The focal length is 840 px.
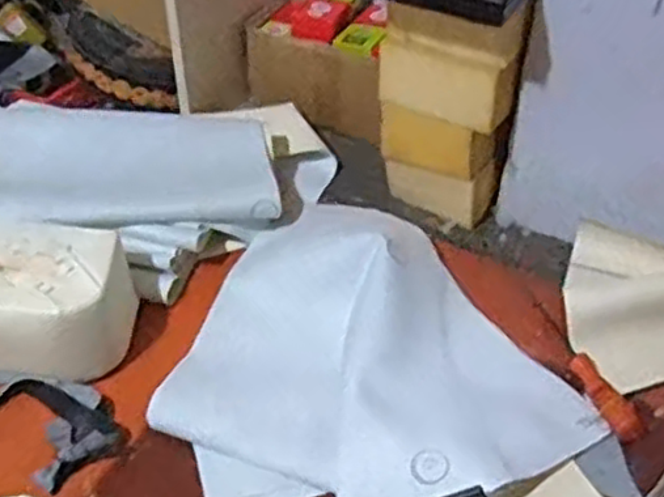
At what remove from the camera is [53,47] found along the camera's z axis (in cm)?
125.1

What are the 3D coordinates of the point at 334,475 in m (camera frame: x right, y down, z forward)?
(0.002, 0.215, 0.798)

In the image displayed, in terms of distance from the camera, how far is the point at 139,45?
3.904 ft

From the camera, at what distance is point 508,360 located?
0.910 meters

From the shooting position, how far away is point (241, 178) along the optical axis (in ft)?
3.339

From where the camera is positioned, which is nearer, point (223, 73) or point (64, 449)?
point (64, 449)

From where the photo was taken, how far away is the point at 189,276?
100.8cm

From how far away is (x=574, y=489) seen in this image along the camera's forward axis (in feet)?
2.650

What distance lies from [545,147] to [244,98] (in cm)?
45.9

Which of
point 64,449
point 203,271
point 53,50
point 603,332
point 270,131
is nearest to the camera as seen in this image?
point 64,449

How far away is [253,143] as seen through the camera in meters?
1.062

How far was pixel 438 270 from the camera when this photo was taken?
3.215 feet

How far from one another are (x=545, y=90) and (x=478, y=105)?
0.078m

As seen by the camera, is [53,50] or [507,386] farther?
[53,50]

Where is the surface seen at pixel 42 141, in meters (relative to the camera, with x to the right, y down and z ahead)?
(-0.376, -0.139, 1.072)

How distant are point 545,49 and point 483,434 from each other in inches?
16.59

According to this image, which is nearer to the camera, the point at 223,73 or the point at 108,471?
the point at 108,471

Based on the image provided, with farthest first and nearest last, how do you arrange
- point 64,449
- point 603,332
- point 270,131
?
1. point 270,131
2. point 603,332
3. point 64,449

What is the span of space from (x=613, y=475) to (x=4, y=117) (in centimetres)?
86.7

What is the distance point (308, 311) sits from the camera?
91.1 centimetres

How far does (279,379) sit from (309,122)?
0.449 metres

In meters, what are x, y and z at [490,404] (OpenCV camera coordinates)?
(0.159, 0.157, 0.851)

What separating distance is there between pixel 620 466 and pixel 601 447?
23 mm
